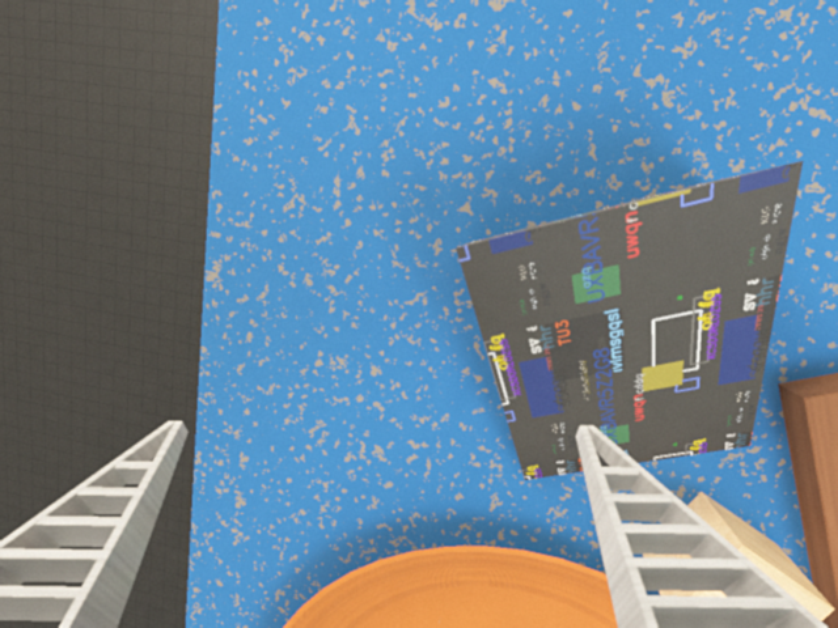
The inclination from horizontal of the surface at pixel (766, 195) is 29°.
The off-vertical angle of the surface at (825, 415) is 90°.
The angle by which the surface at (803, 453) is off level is 90°.
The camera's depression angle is 77°.
